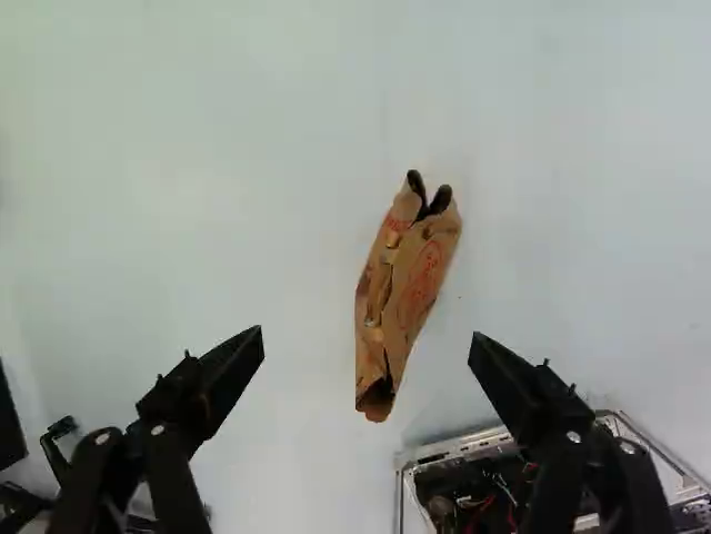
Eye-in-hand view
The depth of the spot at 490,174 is 64 cm.
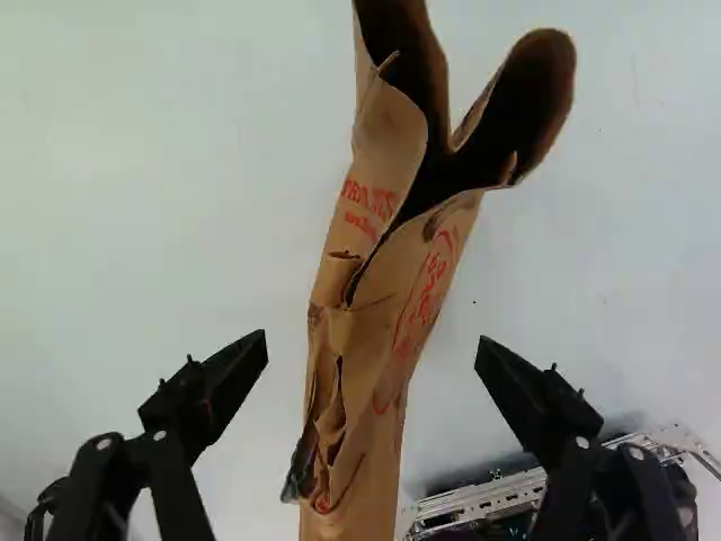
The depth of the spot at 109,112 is 40 cm.
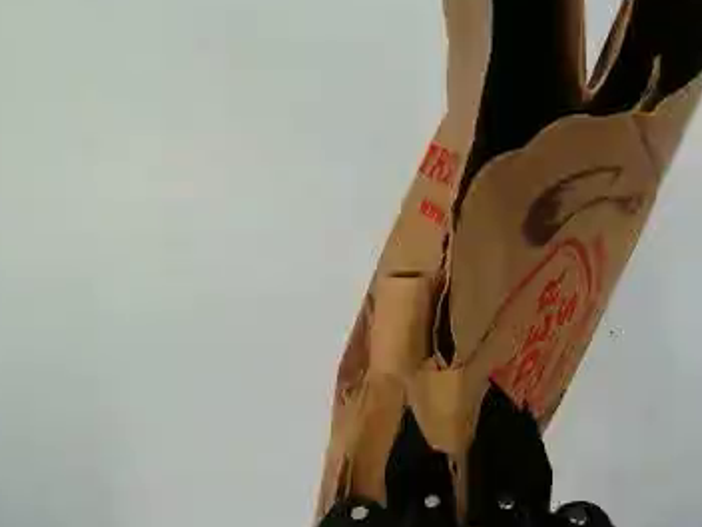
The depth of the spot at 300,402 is 81 cm.
